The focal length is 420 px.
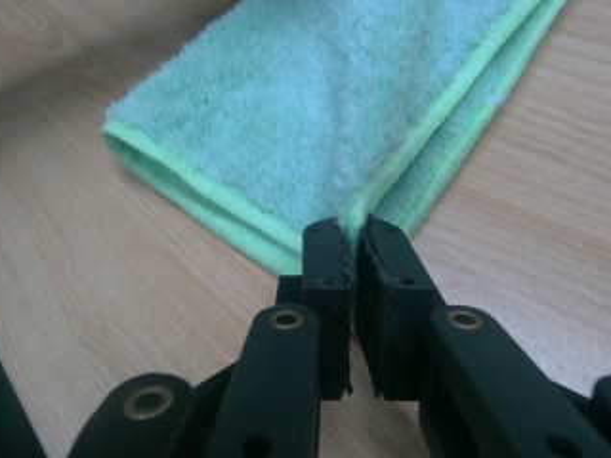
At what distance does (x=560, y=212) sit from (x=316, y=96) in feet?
0.304

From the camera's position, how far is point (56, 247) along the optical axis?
154mm

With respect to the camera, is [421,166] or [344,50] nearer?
[421,166]

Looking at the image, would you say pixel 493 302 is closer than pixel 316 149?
Yes

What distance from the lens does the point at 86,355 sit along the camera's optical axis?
12.6 cm

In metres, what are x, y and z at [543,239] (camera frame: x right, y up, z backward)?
(0.064, -0.003, -0.110)

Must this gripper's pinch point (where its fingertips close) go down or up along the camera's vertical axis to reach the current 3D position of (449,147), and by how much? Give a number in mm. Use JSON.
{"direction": "up", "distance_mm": 30}

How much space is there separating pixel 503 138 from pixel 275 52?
100 mm

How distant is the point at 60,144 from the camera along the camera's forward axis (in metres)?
0.189

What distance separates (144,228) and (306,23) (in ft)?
0.359

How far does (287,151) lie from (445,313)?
0.285ft

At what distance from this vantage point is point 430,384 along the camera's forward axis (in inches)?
2.81

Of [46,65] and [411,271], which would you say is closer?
[411,271]

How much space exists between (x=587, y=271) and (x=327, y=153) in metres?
0.079

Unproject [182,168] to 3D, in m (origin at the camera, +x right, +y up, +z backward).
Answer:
(-0.040, 0.020, -0.136)

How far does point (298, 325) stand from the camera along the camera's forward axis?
0.068m

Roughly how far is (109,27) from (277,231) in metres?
0.201

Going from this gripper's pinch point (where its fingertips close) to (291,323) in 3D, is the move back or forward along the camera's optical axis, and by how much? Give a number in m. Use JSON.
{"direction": "back", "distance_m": 0.043}

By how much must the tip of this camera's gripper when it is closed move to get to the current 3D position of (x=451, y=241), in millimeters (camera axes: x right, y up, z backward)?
(30, 3, -4)

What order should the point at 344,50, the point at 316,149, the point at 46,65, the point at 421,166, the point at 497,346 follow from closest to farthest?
the point at 497,346
the point at 421,166
the point at 316,149
the point at 344,50
the point at 46,65

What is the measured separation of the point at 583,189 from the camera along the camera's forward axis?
115 millimetres

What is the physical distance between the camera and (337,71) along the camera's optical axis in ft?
0.523

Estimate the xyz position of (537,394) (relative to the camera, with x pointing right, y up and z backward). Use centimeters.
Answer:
(3.0, -2.1, -5.2)

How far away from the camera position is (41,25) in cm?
26.3

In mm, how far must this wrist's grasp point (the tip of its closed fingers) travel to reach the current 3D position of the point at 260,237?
25

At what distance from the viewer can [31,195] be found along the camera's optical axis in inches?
6.85

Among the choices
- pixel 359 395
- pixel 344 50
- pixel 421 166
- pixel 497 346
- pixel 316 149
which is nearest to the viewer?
pixel 497 346
